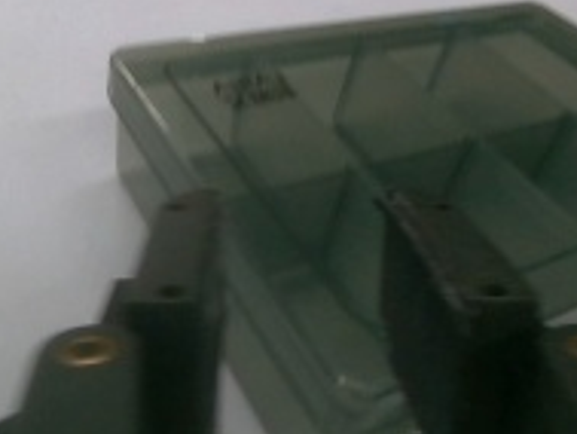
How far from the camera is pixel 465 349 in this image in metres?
0.074

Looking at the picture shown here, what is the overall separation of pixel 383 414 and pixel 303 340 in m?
0.022

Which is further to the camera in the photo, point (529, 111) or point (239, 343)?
point (529, 111)

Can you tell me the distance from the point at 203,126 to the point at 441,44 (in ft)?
0.434

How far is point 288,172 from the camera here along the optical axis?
18.4 cm

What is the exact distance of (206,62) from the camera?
216 mm

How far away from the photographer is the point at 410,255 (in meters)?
0.091

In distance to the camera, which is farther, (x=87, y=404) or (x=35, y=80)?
(x=35, y=80)

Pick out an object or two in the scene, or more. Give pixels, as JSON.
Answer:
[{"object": "box", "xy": [477, 123]}]

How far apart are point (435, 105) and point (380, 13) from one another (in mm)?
159

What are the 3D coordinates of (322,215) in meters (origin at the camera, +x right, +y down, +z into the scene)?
(0.009, -0.001, 0.196)

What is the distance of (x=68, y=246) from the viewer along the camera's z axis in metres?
0.200

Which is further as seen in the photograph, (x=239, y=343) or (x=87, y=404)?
(x=239, y=343)

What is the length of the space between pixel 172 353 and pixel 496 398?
0.037 meters

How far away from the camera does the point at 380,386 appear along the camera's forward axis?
0.135m

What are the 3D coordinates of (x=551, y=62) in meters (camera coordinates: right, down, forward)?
(0.109, -0.065, 0.285)

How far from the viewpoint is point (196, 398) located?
7.7 centimetres

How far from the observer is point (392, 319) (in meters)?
0.097
